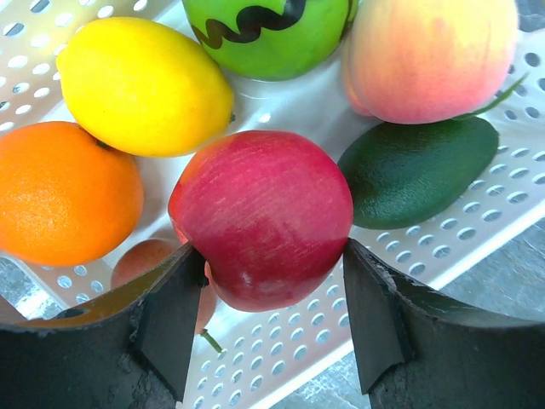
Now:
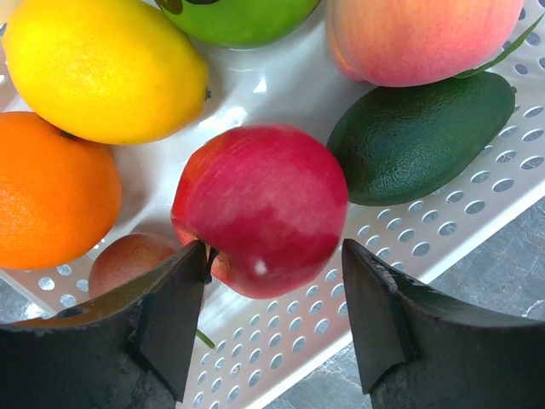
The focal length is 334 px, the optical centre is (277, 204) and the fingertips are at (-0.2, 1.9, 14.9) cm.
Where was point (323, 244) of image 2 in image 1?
[323, 256]
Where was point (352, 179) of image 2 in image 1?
[361, 203]
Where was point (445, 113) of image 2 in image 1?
[446, 150]
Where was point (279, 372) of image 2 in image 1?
[281, 377]
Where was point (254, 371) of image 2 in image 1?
[255, 376]
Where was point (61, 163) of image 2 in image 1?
[97, 169]
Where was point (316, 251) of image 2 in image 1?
[316, 263]
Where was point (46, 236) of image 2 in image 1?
[77, 235]
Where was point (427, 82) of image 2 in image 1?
[428, 121]
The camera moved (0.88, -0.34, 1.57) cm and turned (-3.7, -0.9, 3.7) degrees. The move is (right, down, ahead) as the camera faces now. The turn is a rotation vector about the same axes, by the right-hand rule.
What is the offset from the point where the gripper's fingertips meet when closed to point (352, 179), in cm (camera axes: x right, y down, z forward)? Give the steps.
Same point in image 1: (361, 203)
Lens distortion: small, but the parallax is too slight for a reliable depth
Depth by eye: about 16.2 cm
Right of the camera = (x - centre x) * depth / focal length = (352 - 277) * 16.2 / 334 = 3.6 cm
Down from the camera = (y - centre y) * depth / focal length = (179 - 204) * 16.2 / 334 = -1.2 cm
Offset = (right, down, depth) - fingertips = (3.6, -1.2, 16.2) - (-0.2, 1.9, 14.9) = (3.8, -3.1, 1.3) cm
Between the fingers? no
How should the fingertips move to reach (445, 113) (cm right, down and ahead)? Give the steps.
Same point in image 1: (446, 150)
Lens distortion: small
Corrected for the turn = (446, 150) rotated by (3.7, 0.9, -3.7) degrees = (450, 116)
Parallax in x = 450 - 445 = 5 px, too small to triangulate
Depth by eye: about 14.7 cm
Right of the camera = (x - centre x) * depth / focal length = (445 - 277) * 14.7 / 334 = 7.4 cm
Down from the camera = (y - centre y) * depth / focal length = (113 - 204) * 14.7 / 334 = -4.0 cm
Offset = (right, down, depth) - fingertips = (7.4, -4.0, 14.7) - (-0.2, 1.9, 14.9) = (7.6, -5.9, -0.2) cm
Between the fingers? no
